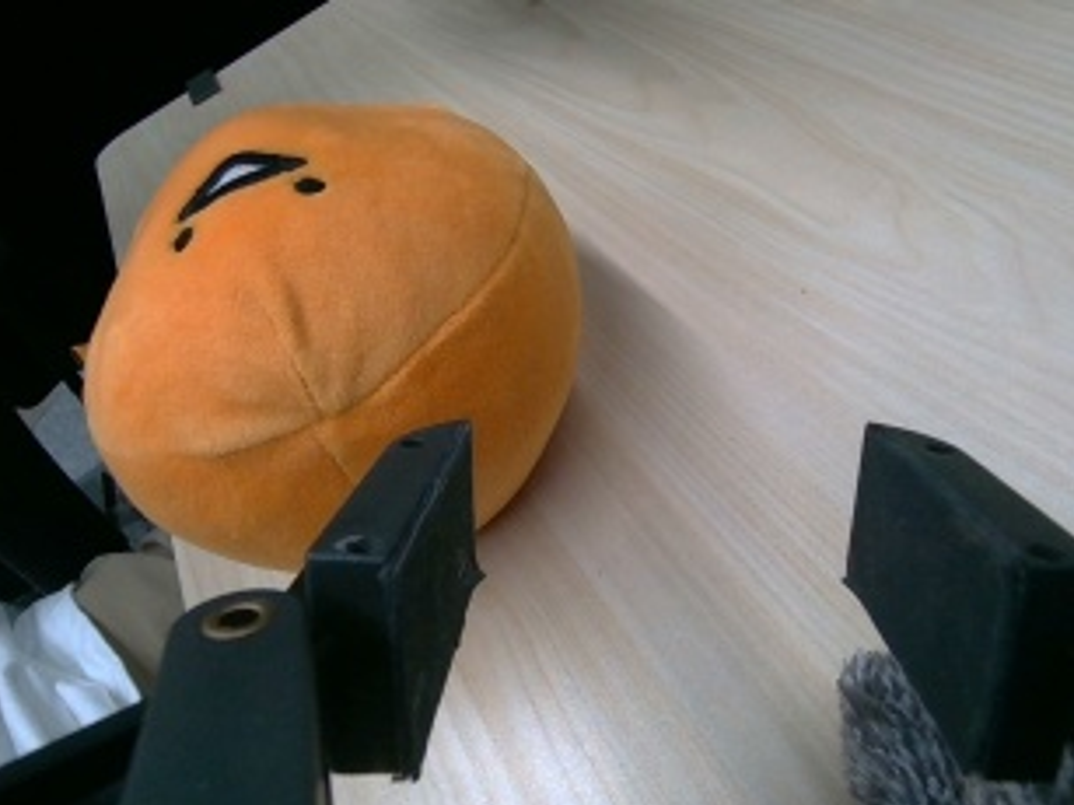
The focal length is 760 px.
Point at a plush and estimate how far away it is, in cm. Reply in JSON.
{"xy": [341, 309], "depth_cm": 14.5}
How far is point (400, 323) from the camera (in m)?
0.15
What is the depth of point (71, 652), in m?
0.34
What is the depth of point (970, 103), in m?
0.25
